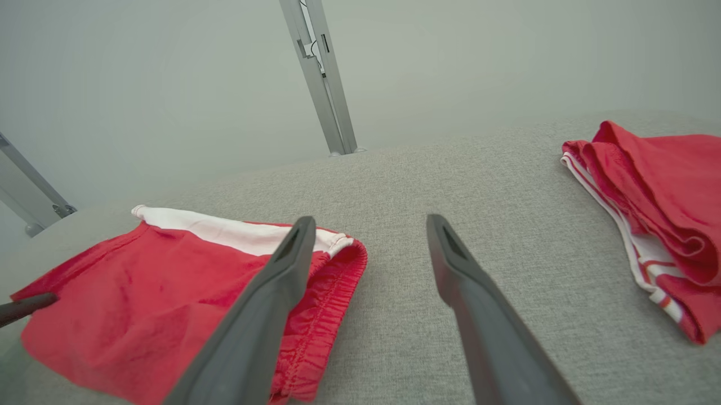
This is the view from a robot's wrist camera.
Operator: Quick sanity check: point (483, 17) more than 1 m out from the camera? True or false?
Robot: false
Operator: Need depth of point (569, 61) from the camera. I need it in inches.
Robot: 21.7 in
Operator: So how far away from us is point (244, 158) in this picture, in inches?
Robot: 29.9 in
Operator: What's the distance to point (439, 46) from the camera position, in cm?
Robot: 56.1 cm
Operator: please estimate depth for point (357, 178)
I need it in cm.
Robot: 33.3 cm
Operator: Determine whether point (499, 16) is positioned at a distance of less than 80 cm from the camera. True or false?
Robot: true
